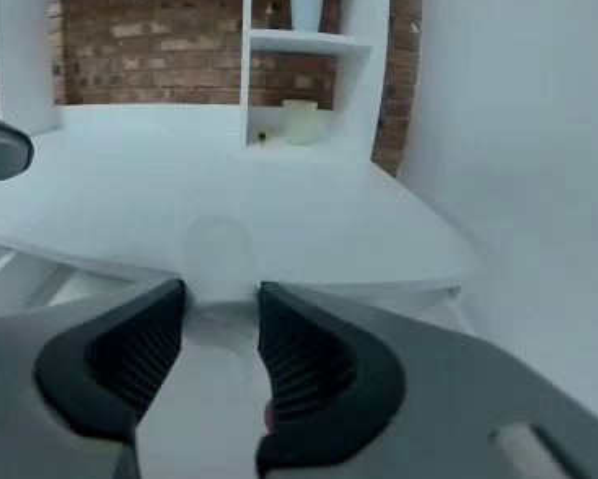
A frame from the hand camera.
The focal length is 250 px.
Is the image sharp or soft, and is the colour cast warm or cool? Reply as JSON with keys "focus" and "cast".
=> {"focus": "soft", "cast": "cool"}
What's the distance from my viewpoint to pixel (x=329, y=12) (m)? Digits only.
=> 0.573
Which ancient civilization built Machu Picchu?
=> The Inca built Machu Picchu in the 15th century.
Is pixel (x=281, y=54) nearer the camera than pixel (x=134, y=372), or is it the reverse?
=> pixel (x=134, y=372)
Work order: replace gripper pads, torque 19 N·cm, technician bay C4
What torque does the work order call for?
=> 19 N·cm
What depth would a depth sensor at the camera report for the cup at (x=308, y=8) (m)? Digits only.
=> 0.401
Please verify whether the lens is less than 0.1 m from pixel (x=52, y=163). (yes/no)
=> no
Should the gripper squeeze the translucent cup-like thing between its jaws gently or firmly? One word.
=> Gently
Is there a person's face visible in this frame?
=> No, there's no face in view.
